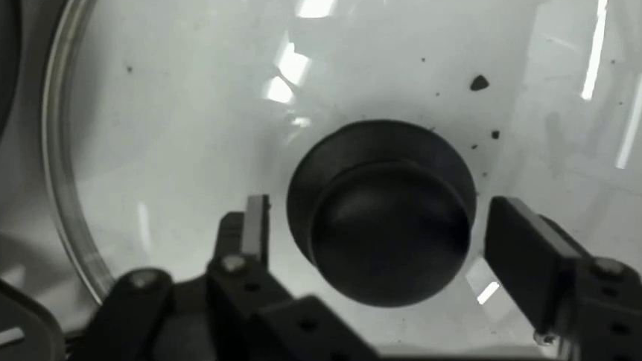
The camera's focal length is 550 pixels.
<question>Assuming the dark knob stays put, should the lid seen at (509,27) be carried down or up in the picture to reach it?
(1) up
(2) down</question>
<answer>(2)</answer>
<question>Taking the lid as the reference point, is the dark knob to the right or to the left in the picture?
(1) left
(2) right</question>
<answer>(1)</answer>
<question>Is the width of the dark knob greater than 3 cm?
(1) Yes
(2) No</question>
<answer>(1)</answer>
